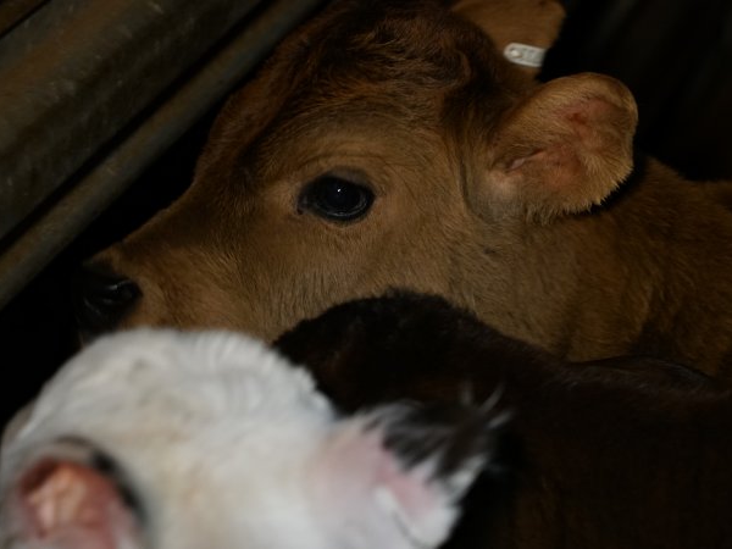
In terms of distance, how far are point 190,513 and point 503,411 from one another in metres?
0.75

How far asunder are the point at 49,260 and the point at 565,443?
0.93 metres

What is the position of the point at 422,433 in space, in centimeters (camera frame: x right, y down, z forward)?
(6, 17, 142)

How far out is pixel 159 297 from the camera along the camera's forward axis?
271 cm

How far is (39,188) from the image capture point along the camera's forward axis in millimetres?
1957

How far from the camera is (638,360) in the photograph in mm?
2582

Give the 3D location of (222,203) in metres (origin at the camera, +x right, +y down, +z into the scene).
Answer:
(-0.30, -0.15, 2.74)

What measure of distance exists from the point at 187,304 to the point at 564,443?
979mm

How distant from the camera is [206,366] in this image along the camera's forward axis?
161cm

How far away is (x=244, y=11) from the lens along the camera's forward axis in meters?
2.56

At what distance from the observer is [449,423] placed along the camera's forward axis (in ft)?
4.72

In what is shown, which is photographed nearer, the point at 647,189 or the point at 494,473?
the point at 494,473

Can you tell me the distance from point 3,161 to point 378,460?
77cm

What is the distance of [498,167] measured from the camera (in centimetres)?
275

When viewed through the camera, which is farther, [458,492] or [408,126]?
[408,126]

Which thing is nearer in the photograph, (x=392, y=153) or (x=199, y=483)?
(x=199, y=483)

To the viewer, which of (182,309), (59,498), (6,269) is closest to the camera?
(59,498)

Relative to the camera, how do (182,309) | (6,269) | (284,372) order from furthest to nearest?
(182,309)
(6,269)
(284,372)

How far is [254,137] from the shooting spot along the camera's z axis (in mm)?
2776

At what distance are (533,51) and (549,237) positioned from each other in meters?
0.58

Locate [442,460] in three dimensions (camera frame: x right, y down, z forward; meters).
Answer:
(0.08, 0.20, 1.40)

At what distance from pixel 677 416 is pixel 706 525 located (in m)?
0.18

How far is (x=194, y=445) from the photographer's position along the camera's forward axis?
4.70 ft
